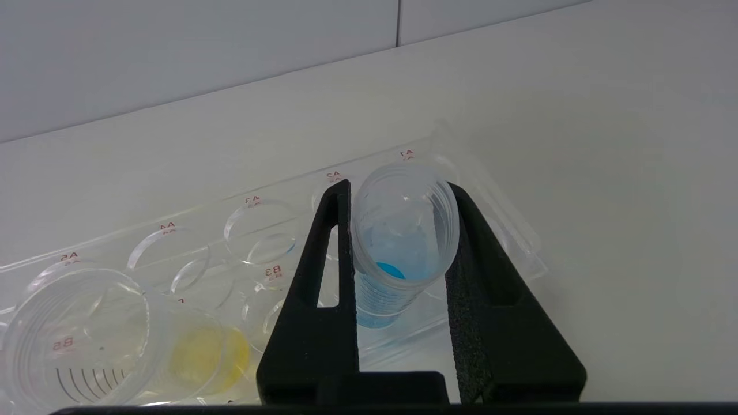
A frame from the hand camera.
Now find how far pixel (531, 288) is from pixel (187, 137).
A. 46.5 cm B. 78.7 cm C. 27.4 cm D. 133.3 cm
C.

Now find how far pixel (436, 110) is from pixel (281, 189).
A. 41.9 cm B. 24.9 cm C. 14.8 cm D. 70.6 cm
C.

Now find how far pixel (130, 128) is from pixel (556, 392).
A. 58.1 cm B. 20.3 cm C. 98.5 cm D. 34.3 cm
D.

